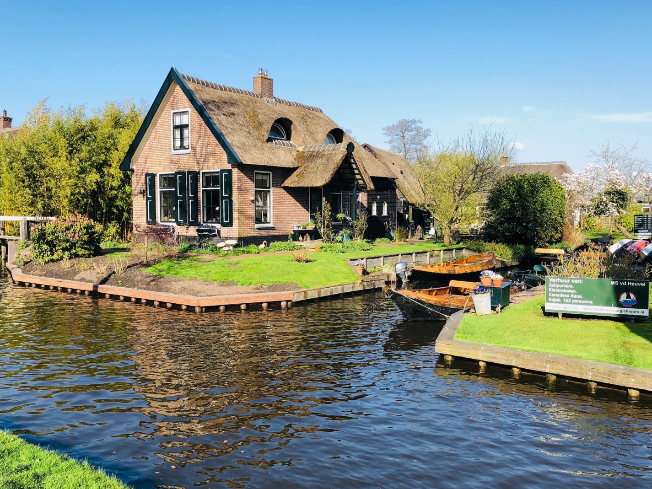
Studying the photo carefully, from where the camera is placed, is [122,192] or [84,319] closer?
[84,319]

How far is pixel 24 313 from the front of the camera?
16.8 metres

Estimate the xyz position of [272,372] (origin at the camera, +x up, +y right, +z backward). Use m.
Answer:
(-2.65, -1.12, -11.47)

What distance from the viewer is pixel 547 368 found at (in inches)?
434

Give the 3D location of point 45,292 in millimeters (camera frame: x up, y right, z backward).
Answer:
(-1826, -10646, -20845)

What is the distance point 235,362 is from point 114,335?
415 cm

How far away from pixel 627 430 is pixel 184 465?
6768 mm

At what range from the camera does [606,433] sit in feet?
28.7

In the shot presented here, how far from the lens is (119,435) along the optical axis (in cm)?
821

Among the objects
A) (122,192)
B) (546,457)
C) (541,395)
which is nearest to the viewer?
(546,457)

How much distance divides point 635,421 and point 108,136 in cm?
3023

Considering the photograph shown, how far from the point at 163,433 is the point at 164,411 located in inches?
37.8

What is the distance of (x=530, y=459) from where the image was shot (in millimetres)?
7853

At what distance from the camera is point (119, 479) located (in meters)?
6.81

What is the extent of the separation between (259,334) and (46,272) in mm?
13041

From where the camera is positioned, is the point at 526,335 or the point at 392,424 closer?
the point at 392,424

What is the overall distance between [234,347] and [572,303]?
8057 mm

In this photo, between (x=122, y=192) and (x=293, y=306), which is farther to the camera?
(x=122, y=192)

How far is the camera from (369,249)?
28.3 meters

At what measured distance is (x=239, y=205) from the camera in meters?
25.9

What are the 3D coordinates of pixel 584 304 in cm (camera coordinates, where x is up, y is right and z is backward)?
(-140, 600, -1307)

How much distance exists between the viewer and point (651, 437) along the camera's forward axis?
858 cm

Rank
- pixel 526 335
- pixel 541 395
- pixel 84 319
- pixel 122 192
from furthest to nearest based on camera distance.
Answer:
pixel 122 192 > pixel 84 319 > pixel 526 335 > pixel 541 395
